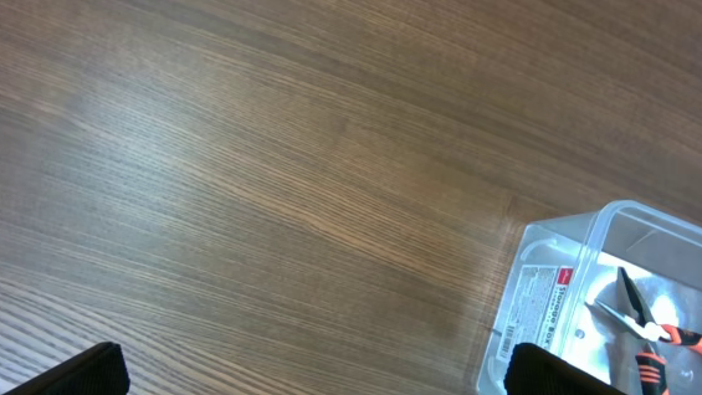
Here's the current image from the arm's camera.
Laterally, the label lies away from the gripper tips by 6.6 inches right.
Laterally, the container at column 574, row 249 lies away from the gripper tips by 7.0 inches right.
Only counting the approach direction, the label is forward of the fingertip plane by 7.1 inches.
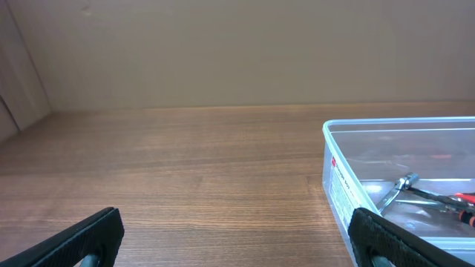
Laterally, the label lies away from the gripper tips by 4.4 inches right.
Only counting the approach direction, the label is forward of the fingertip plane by 4.9 inches.
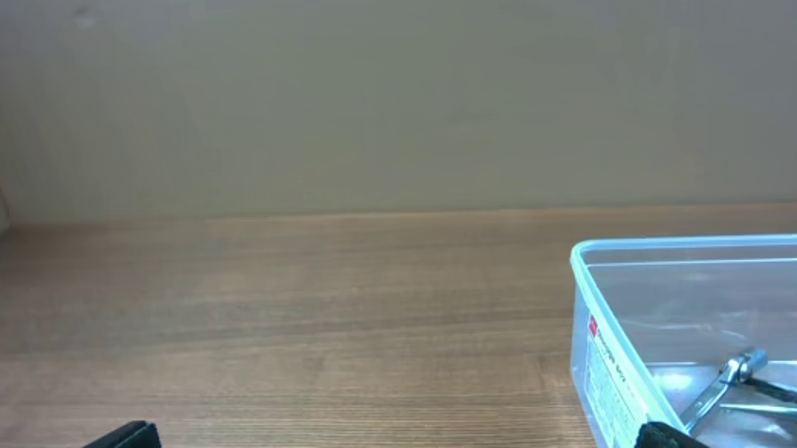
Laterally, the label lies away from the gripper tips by 4.3 inches right.
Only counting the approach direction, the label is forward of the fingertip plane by 5.0 inches.
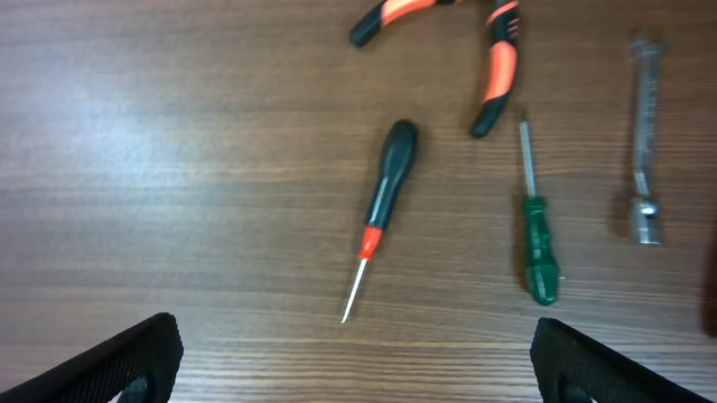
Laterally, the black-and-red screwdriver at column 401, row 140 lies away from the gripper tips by 1.2 inches right.
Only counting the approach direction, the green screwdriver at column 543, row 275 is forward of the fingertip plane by 5.0 inches.
